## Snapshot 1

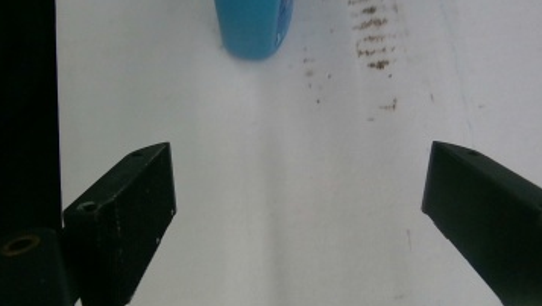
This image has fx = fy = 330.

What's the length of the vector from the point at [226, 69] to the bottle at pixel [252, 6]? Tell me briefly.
~0.071 m
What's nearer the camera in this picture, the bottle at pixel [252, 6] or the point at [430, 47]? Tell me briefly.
The closer one is the bottle at pixel [252, 6].
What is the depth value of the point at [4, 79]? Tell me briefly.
Maybe 0.309 m.
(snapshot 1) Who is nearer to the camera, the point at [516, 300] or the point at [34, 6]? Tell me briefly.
The point at [516, 300] is the nearer one.
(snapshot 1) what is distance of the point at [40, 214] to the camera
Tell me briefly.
I'd estimate 0.316 m.
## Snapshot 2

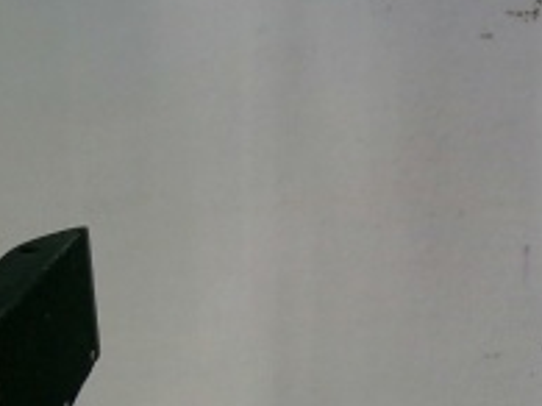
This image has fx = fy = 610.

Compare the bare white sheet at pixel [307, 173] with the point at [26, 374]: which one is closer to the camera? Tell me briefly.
Going with the point at [26, 374].
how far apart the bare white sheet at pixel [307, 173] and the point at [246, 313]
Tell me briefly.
About 0.060 m, straight-line.
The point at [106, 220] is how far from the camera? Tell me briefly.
Maybe 0.235 m.
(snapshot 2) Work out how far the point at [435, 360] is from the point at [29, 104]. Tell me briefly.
Roughly 0.188 m.
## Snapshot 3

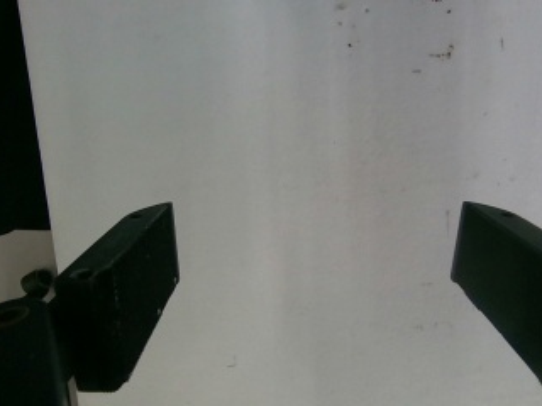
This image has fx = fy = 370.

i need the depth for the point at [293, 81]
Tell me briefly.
Estimated at 0.212 m.
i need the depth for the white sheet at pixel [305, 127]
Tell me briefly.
The white sheet at pixel [305, 127] sits about 0.214 m away.
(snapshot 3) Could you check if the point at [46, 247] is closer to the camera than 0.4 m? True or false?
false
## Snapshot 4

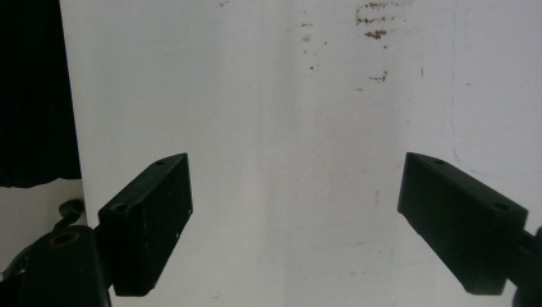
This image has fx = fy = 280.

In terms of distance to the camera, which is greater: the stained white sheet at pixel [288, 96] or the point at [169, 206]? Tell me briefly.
The stained white sheet at pixel [288, 96] sits farther back.
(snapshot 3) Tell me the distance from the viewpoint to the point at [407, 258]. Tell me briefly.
The camera is 0.218 m from the point at [407, 258].
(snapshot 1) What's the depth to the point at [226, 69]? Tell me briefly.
It's roughly 0.243 m from the lens.
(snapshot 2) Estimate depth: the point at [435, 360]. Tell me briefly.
About 0.240 m from the camera.
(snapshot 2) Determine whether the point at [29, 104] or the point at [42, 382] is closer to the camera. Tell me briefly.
The point at [42, 382] is closest.
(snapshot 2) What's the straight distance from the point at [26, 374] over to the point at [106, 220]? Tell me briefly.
I'd say 0.164 m.
